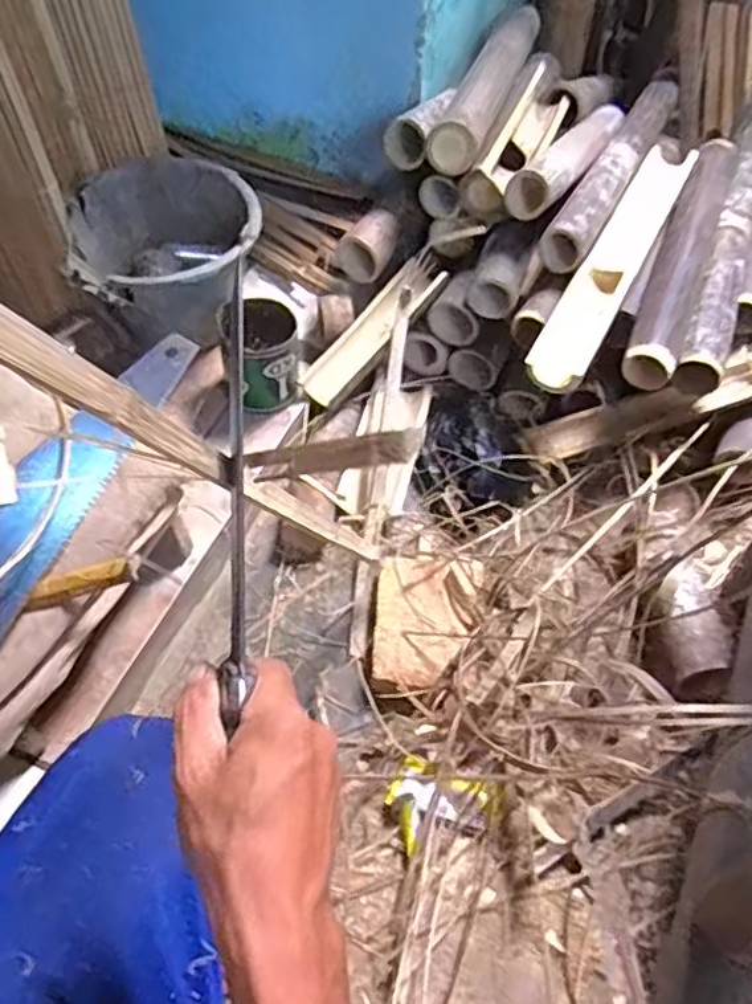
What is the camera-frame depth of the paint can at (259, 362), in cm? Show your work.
Edge pixels: (253, 297), (271, 414)
Real size parallel to the image plane ≈ 15.4 cm
Size in pixels = sqrt((271 - 253)^2 + (414 - 297)^2) = 118 px
Focal length ≈ 750 px
Depth = focal length * real size / size in pixels = 750 * 15.4 / 118 = 97.9 cm
